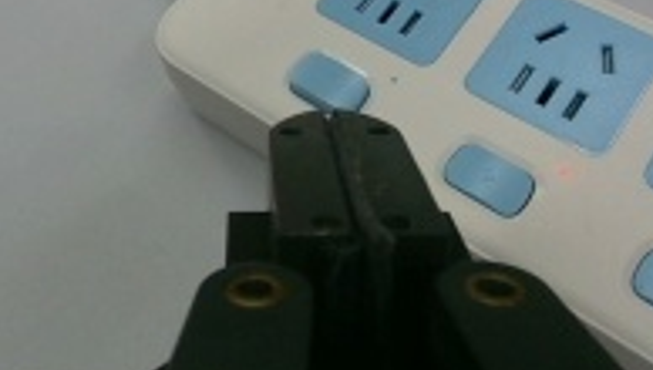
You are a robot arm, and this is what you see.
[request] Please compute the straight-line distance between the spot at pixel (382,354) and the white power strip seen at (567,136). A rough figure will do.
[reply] 96mm
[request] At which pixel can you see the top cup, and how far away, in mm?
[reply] not in the image
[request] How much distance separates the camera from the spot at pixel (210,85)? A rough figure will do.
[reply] 177mm
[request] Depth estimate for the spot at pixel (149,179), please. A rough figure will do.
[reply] 200mm
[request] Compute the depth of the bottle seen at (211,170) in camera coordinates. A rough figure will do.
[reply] not found
